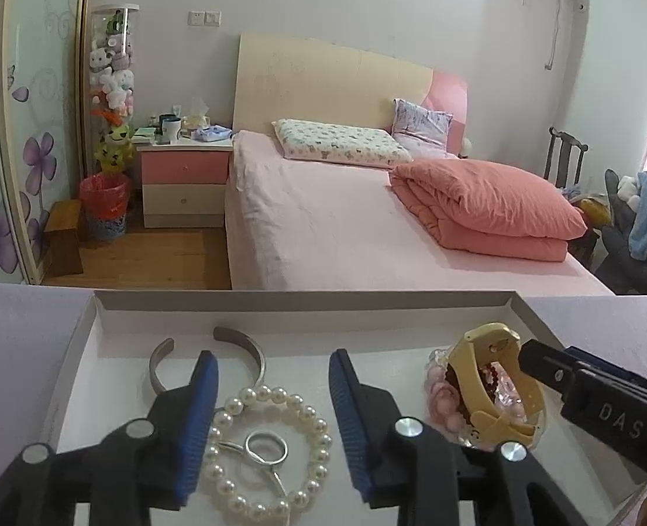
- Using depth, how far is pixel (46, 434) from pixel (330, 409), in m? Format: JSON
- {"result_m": 0.149}
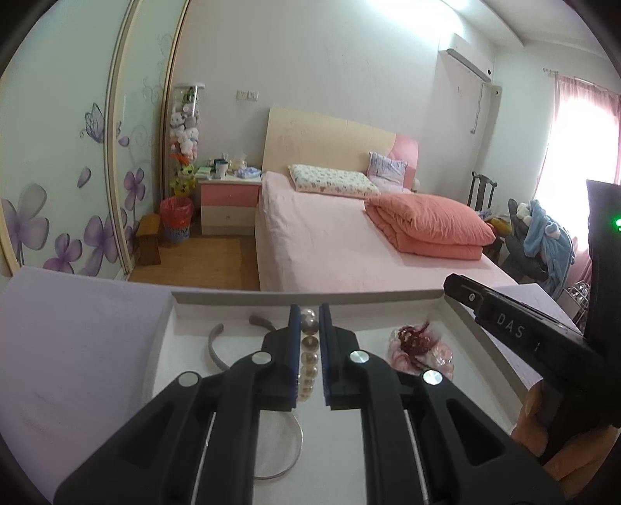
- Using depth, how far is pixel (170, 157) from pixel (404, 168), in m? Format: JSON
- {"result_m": 2.096}
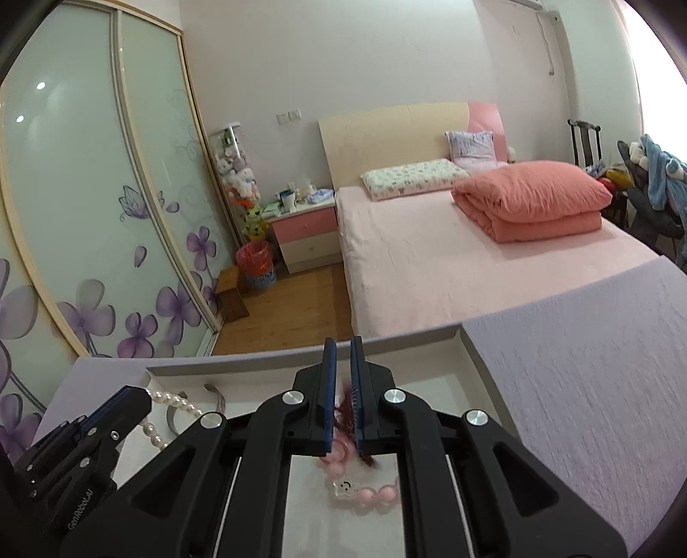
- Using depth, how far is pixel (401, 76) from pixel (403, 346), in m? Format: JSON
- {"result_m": 2.113}
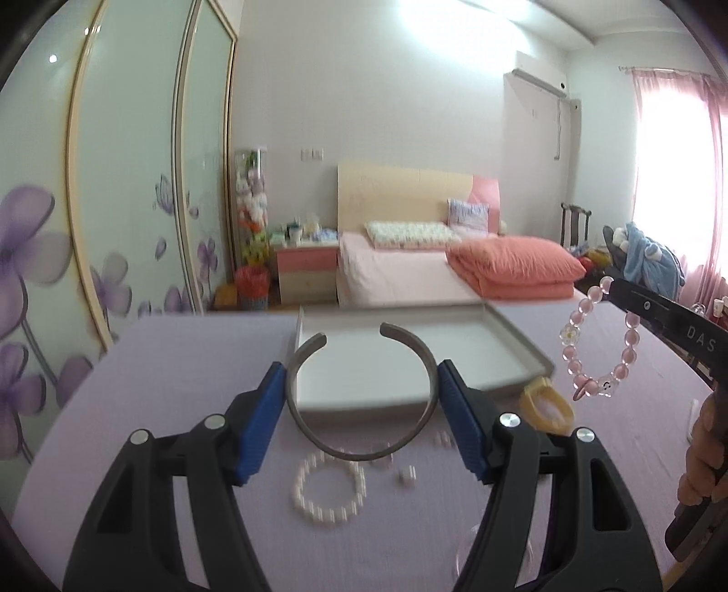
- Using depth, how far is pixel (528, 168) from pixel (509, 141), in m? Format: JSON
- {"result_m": 0.373}
